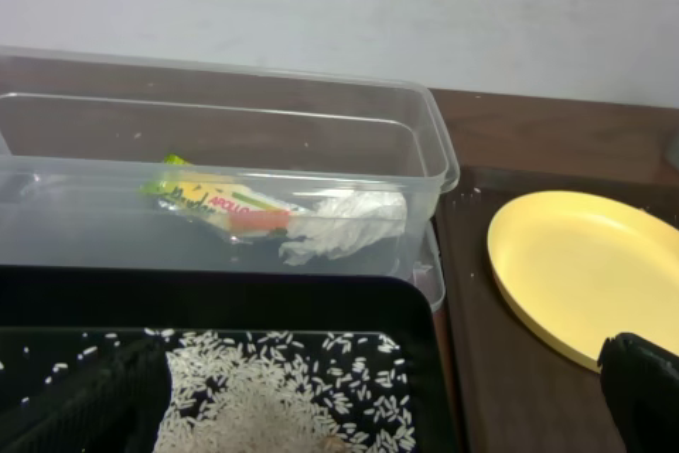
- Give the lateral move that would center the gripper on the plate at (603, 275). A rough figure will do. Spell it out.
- right seventeen centimetres
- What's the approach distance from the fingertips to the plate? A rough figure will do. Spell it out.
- twenty-two centimetres
